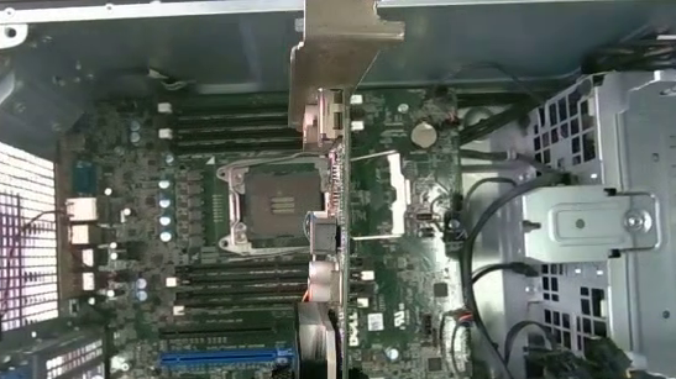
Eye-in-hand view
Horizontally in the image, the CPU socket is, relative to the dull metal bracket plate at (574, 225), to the left.
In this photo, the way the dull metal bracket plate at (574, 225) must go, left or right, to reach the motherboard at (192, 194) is left.
